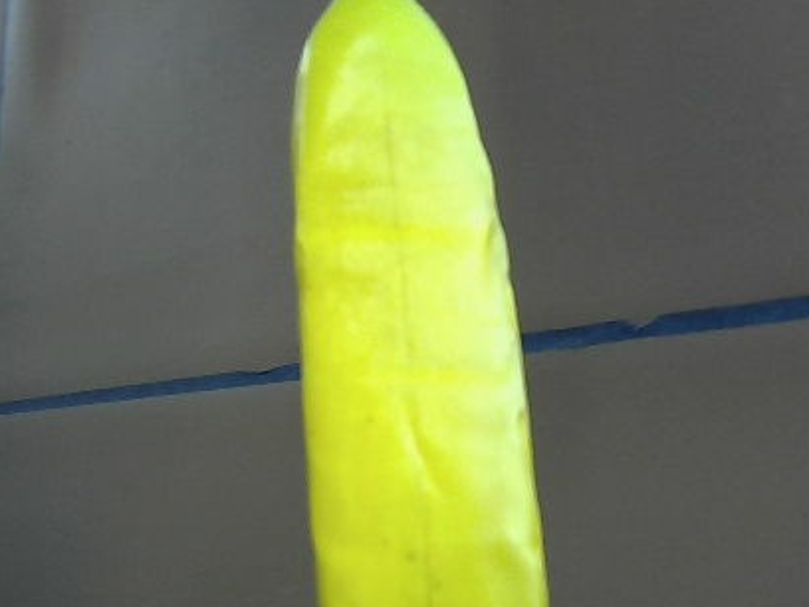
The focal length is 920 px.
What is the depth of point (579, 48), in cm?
45.7
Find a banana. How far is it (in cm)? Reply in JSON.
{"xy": [427, 532], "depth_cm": 11.3}
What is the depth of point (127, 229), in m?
0.64
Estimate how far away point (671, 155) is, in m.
0.42
